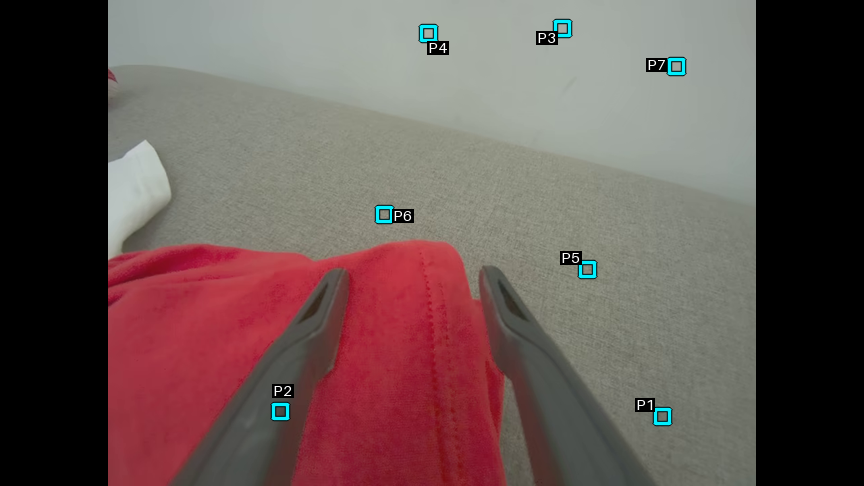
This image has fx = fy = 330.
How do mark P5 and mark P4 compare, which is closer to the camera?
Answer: mark P5
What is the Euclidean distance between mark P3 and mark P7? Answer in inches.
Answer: 4.4 in
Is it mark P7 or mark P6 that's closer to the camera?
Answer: mark P6
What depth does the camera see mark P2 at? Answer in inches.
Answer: 2.5 in
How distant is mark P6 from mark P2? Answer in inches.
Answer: 5.9 in
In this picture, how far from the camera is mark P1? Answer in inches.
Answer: 5.0 in
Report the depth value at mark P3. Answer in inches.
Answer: 13.1 in
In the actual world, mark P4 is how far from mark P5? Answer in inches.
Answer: 13.1 in
